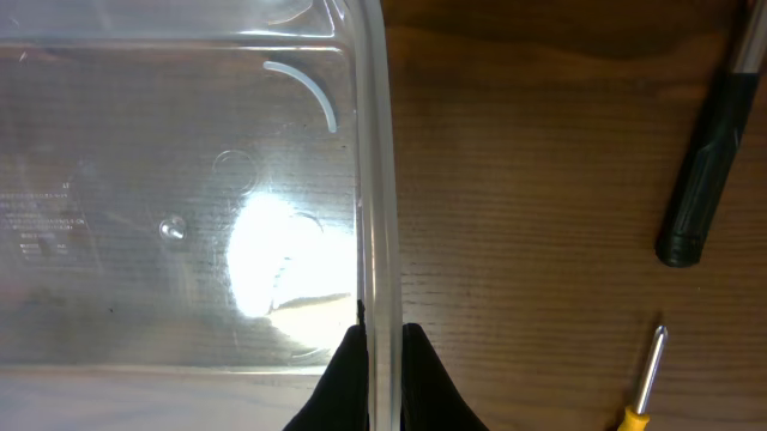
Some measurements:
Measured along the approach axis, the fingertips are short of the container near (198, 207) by 3.5 inches.
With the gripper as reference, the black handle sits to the right.
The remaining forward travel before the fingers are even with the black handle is 3.3 inches.
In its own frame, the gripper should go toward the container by 3.3 inches to the left and 0.0 inches up.
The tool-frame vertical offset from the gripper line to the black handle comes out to 1.2 inches up.
